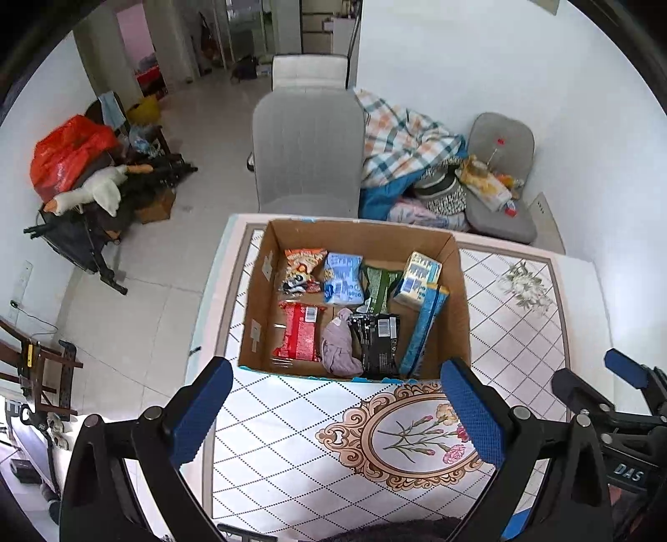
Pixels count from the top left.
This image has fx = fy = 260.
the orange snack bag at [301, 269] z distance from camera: 44.6 centimetres
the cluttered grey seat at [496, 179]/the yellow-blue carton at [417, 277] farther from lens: the cluttered grey seat
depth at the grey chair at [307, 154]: 81.1 centimetres
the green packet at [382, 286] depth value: 43.8 centimetres
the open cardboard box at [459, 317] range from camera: 38.2 centimetres
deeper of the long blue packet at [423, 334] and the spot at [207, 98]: the spot at [207, 98]
